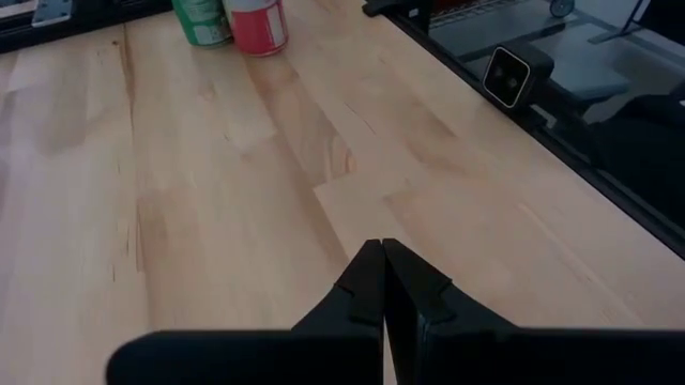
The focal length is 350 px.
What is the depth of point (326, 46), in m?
0.43
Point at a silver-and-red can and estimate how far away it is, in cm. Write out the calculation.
Location: (264, 43)
Endpoints: (231, 27), (286, 27)
Apparent span = 286 − 231 = 55 px
Actual span ≈ 6.3 cm
Distance = focal length × actual span ÷ apparent span = 350 × 6.3 ÷ 55 = 40.1 cm
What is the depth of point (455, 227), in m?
0.26
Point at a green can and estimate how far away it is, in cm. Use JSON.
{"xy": [206, 30], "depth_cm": 42.1}
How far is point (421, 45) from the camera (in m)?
0.41
